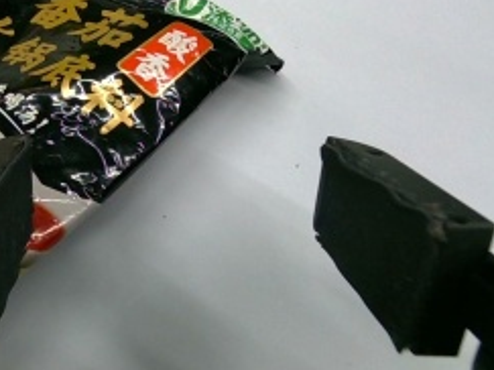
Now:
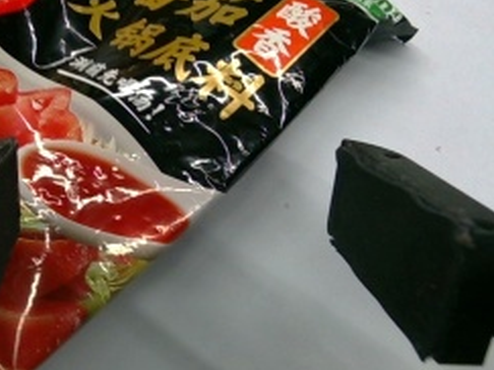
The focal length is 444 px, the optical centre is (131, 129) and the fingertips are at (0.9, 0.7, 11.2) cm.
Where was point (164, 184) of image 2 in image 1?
[42, 194]
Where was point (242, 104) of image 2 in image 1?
[122, 121]
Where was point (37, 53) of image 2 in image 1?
out of view
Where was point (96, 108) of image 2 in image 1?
out of view
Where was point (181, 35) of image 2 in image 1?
[71, 54]
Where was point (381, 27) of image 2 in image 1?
[250, 57]
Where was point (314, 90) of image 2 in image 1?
[188, 110]
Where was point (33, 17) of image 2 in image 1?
out of view
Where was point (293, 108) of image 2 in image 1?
[169, 126]
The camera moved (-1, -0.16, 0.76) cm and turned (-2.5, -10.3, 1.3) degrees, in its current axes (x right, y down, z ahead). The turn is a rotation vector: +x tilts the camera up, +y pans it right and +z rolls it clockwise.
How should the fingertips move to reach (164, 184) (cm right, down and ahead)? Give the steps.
In image 1: (42, 194)
Lens distortion: small
Corrected for the turn = (42, 194) rotated by (2.5, 10.3, -1.3) degrees = (124, 174)
Disparity in x = 124 − 164 = -40 px
Pixels from centre = 124 − 131 = -7 px
Depth = (focal length × move right − pixels from centre × move ahead) ÷ disparity = (444 × (-1) − (-7) × 0.76) ÷ (-40) = (-444 − (-5.32)) ÷ (-40) = -438.68 ÷ (-40) = 11.0 cm
Right of the camera = (x − centre x) × depth ÷ focal length = (164 − 131) × 11.0 ÷ 444 = 0.8 cm
Down from the camera = (y − centre y) × depth ÷ focal length = (184 − 129) × 11.0 ÷ 444 = 1.4 cm
Offset = (right, down, depth) − fingertips = (0.8, 1.4, 11.0) − (0.9, 0.7, 11.2) = (-0.1, 0.7, -0.2) cm
Would the fingertips close on that exact spot? yes
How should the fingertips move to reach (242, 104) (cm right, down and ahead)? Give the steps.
In image 1: (122, 121)
Lens distortion: small
Corrected for the turn = (122, 121) rotated by (2.5, 10.3, -1.3) degrees = (202, 101)
Disparity in x = 202 − 242 = -40 px
Pixels from centre = 202 − 131 = 71 px
Depth = (focal length × move right − pixels from centre × move ahead) ÷ disparity = (444 × (-1) − 71 × 0.76) ÷ (-40) = (-444 − 53.96) ÷ (-40) = -497.96 ÷ (-40) = 12.4 cm
Right of the camera = (x − centre x) × depth ÷ focal length = (242 − 131) × 12.4 ÷ 444 = 3.1 cm
Down from the camera = (y − centre y) × depth ÷ focal length = (104 − 129) × 12.4 ÷ 444 = -0.7 cm
Offset = (right, down, depth) − fingertips = (3.1, -0.7, 12.4) − (0.9, 0.7, 11.2) = (2.2, -1.4, 1.2) cm
Would the fingertips close on that exact spot? no
